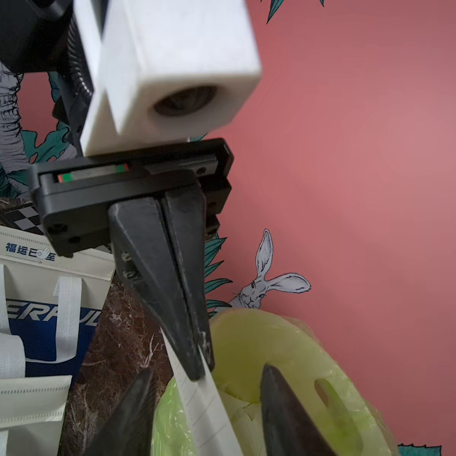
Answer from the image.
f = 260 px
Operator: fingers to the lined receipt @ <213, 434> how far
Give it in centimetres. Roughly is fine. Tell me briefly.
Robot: Measured from the fingertips, the lined receipt @ <213, 434> is 3 cm away.
